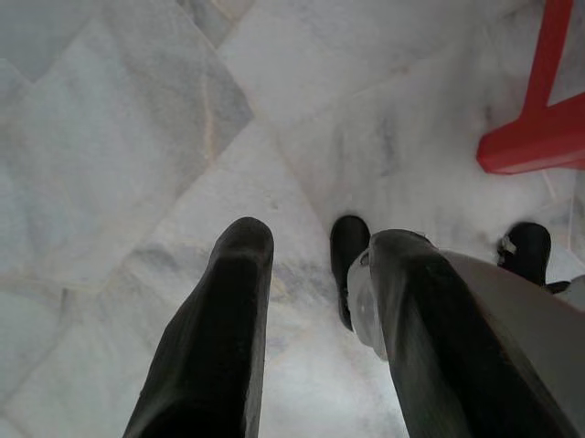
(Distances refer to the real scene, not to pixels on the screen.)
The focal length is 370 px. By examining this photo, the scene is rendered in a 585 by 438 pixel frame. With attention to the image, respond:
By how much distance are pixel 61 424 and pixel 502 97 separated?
1004 mm

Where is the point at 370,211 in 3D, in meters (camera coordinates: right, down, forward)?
(0.130, -0.014, 0.639)

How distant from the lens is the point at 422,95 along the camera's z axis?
0.616m

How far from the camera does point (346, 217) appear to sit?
2.081ft

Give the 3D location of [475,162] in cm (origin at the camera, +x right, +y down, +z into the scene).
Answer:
(30.5, -9.5, 62.6)

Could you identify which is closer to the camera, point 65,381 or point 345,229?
point 345,229

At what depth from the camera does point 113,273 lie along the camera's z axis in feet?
2.263

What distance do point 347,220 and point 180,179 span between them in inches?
11.91

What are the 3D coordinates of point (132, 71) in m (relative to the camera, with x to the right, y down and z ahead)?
(-0.283, -0.259, 0.650)

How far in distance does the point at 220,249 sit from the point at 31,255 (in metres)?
0.788

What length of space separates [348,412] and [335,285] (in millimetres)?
235

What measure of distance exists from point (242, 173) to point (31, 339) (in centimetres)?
52.1

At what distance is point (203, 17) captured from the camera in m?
0.629

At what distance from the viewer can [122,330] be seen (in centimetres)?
69.8

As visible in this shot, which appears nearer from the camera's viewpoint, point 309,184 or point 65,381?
point 309,184

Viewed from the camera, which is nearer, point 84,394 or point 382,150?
point 382,150

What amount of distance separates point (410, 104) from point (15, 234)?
2.493 feet

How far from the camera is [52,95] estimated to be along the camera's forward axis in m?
0.669

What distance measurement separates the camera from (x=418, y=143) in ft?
2.051

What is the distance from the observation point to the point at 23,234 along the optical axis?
0.700 meters

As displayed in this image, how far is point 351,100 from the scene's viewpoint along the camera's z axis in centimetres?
62.5
